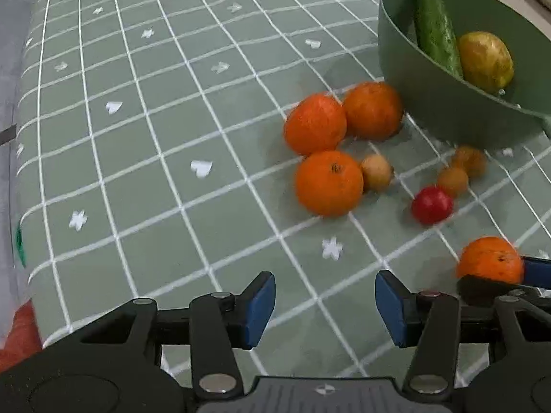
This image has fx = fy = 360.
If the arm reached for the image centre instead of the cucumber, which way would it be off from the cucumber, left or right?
Left.

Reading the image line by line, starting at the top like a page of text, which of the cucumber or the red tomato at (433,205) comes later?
The red tomato.

